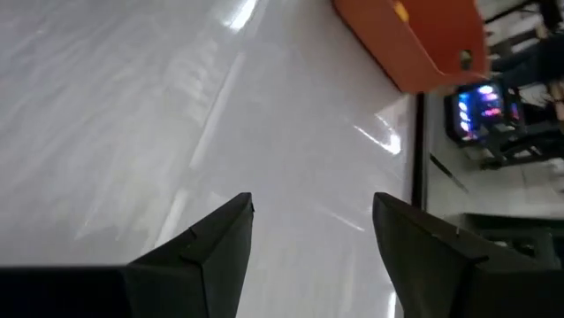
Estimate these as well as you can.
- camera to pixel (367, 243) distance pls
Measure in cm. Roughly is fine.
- 36cm.
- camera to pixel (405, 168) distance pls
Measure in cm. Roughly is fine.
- 47cm.
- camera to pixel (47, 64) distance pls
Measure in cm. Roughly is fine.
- 19cm.
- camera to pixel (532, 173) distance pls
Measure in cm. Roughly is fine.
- 370cm.
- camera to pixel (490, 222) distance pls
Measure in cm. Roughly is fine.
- 261cm.
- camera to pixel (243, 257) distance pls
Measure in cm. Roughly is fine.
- 9cm.
